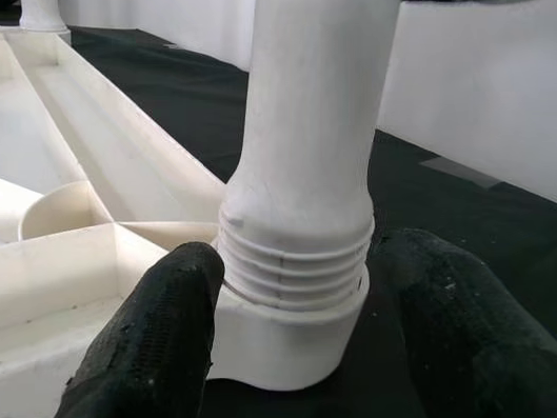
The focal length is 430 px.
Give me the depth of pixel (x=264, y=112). About 0.137 m.
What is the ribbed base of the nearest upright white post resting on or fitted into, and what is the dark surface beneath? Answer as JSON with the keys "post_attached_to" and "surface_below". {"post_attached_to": "corner of a white plastic frame", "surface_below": "black cloth-like covering"}
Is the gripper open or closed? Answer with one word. Open
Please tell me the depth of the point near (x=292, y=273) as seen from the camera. About 0.146 m.
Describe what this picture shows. Two dark gripper fingers are on either side of a white plastic post with a ribbed base at the corner of a white plastic frame, which lies on a black surface.
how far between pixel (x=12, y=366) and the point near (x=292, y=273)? About 0.087 m.
